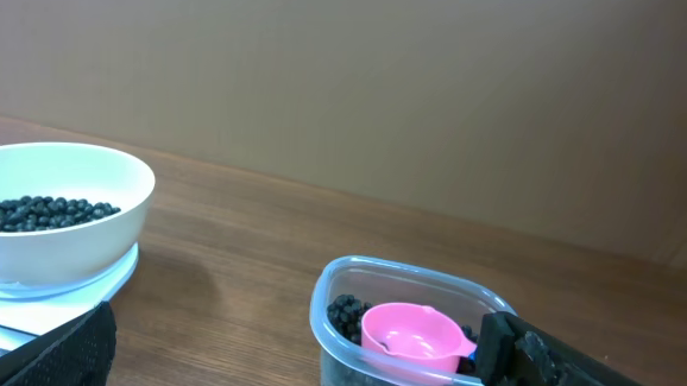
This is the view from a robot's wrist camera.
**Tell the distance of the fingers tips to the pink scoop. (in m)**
Something like 0.246 m.

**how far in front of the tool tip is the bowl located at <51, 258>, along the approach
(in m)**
Looks like 0.145 m.

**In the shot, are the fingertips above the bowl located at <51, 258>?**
No.

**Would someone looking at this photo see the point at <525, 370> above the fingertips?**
No.

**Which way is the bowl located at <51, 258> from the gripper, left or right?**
My answer: left.

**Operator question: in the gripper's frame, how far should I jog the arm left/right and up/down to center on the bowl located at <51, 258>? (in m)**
Move 0.173 m left and 0.081 m down.

